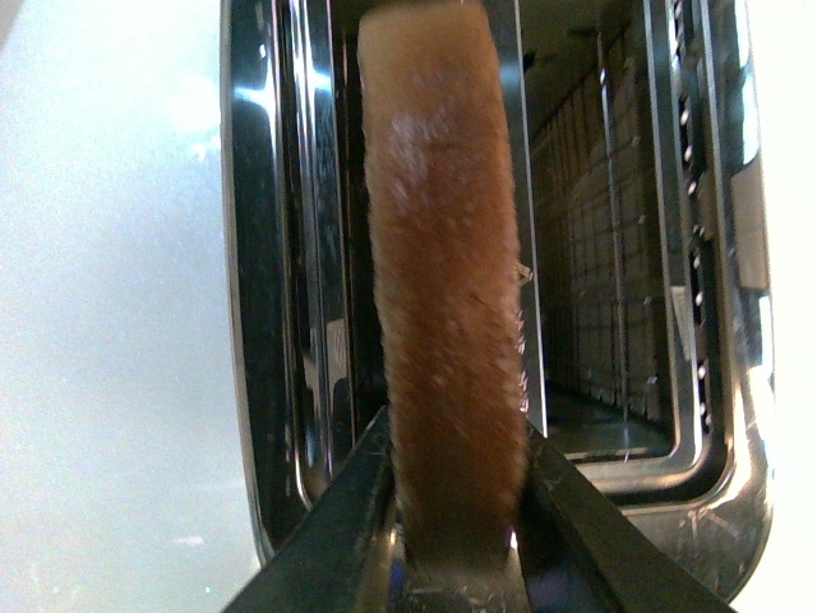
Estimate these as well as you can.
The in-plane displacement between the gripper axis and the bread at pixel (441,282) amounts to 0.3 cm left and 3.8 cm up.
The bread at pixel (441,282) has a depth from the camera of 6.9 cm.
